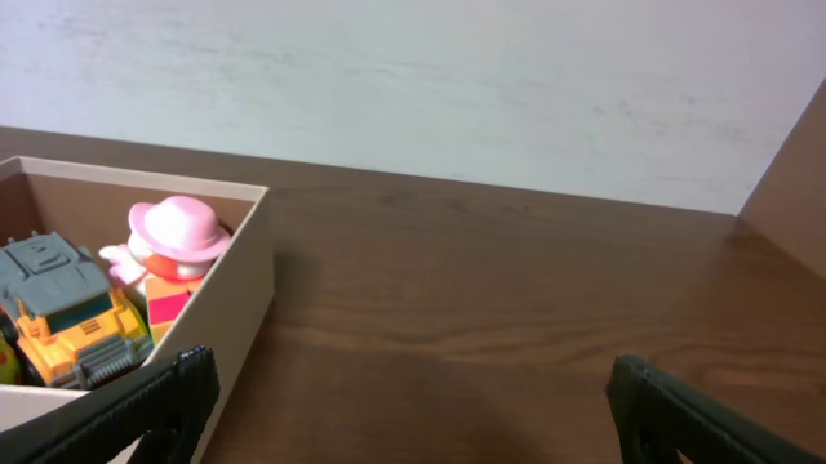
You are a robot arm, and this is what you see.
Looking down the gripper's axis, how far ahead of the tips is the truck? Answer: 0.119 m.
Sideways adjustment for the pink toy seen at (178,239)? Answer: 0.145 m to the left.
Sideways, where's the truck compared to the fingertips? Answer: 0.192 m to the left.
